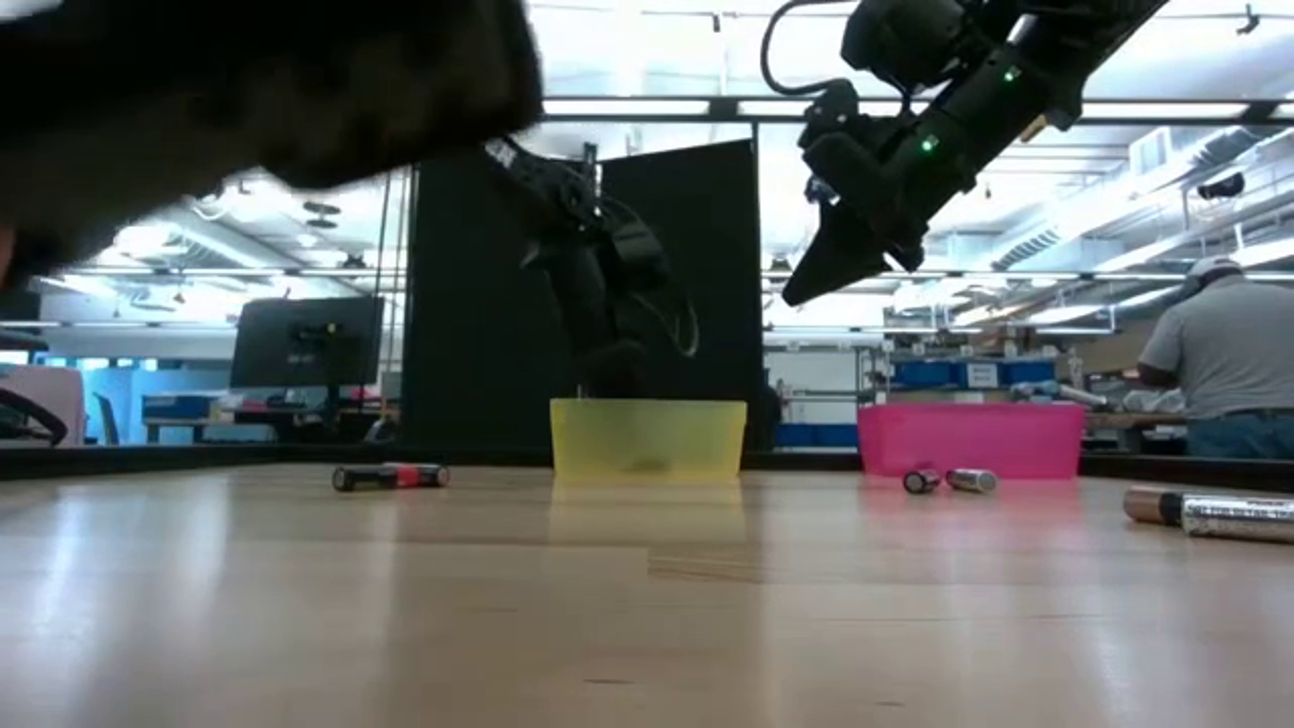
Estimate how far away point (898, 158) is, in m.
0.430
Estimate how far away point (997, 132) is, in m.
0.414
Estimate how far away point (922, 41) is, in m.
0.419
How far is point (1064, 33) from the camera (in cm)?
40.2
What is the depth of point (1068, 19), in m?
0.401
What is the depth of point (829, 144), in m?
0.385
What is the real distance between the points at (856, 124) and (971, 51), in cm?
9.3
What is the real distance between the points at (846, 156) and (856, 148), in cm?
0.8
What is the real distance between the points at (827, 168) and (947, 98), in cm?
10.9
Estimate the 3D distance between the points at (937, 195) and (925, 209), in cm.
1.1
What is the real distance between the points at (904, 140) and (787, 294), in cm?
12.6
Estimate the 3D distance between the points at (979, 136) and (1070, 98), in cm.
5.4
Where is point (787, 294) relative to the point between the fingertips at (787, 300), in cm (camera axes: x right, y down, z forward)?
-0.1, -0.4, -0.6
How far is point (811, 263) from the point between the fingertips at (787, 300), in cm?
3.4
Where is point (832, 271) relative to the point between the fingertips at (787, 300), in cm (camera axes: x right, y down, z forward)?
2.4, -1.7, -3.0
